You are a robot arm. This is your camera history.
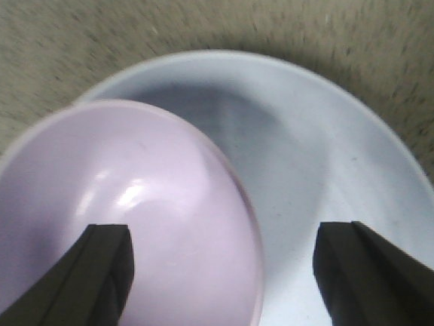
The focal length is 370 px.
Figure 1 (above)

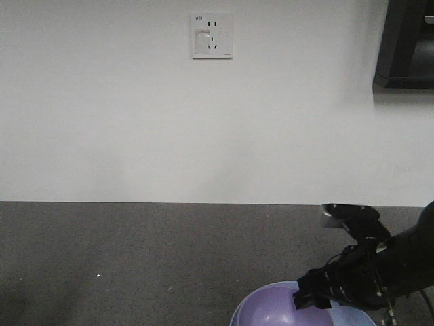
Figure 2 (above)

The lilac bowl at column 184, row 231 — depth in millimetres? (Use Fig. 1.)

Somewhere near 192 millimetres.

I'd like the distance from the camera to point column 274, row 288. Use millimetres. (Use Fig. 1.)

The depth is 189 millimetres.

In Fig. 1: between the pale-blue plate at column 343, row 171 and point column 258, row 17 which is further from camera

Looks like point column 258, row 17.

